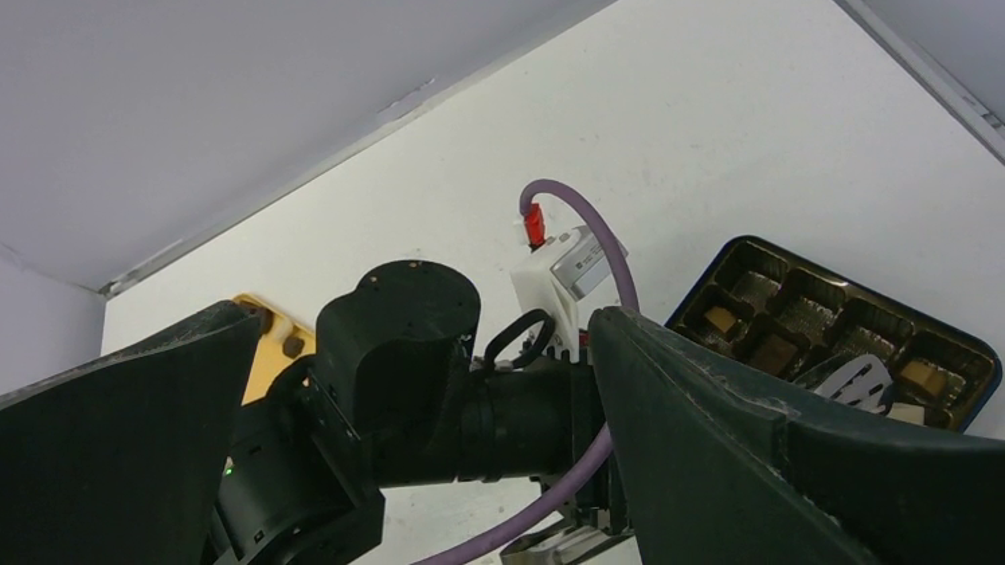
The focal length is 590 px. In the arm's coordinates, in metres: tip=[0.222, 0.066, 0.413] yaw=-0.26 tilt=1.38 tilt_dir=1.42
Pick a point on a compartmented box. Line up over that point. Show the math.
Compartmented box: pixel (773, 310)
Spot straight below the gripper: (680, 472)
Gap right in the image ≈ 0.096 m
Gap up in the image ≈ 0.113 m
Image right, in the arm's axes = (cos(yaw), sin(yaw)) = (cos(-0.26), sin(-0.26)) = (0.966, -0.257)
Image up, in the arm's axes = (-sin(yaw), cos(yaw)) = (0.257, 0.966)
Move = gap right · image right + gap up · image up = 0.096 · (0.966, -0.257) + 0.113 · (0.257, 0.966) = (0.122, 0.084) m
New position = tip + move = (0.222, 0.066) + (0.122, 0.084) = (0.344, 0.150) m
Distance to move = √(0.122² + 0.084²) = 0.148 m
Already lined up (within 0.02 m)? 0.148 ≥ 0.02, so no
